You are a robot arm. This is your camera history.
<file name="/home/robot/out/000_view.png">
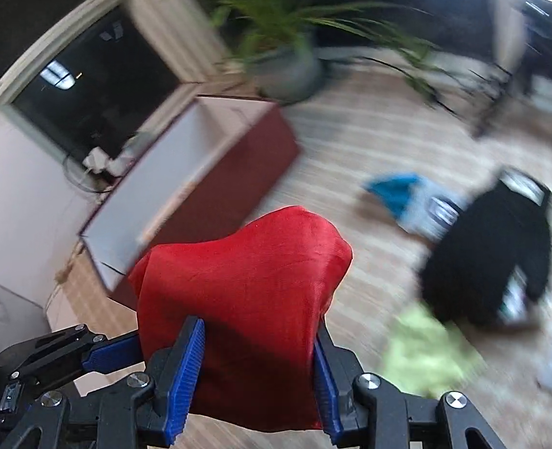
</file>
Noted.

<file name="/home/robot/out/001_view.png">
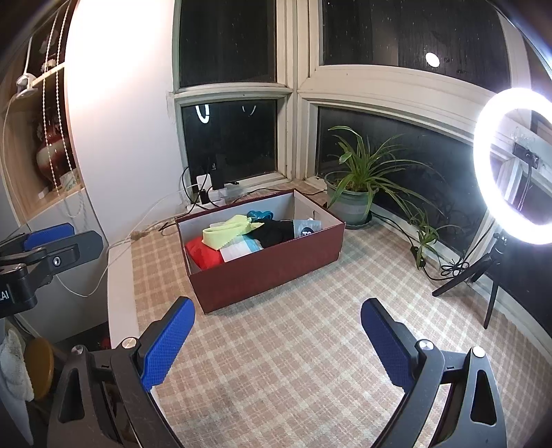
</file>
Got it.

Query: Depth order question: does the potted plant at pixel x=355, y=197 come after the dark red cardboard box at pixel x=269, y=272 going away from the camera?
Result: Yes
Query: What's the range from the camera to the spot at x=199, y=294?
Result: 0.319 m
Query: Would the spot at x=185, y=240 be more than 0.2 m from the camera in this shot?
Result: Yes
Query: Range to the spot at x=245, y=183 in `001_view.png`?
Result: 0.767 m
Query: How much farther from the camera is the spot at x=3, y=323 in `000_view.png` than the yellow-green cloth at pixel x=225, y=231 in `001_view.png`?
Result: 0.084 m
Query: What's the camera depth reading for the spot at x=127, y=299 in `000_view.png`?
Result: 0.300 m
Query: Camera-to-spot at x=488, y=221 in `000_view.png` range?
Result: 0.232 m
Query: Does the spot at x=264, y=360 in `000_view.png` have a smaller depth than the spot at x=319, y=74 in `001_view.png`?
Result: Yes
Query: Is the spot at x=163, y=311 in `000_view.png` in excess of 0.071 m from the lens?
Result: Yes
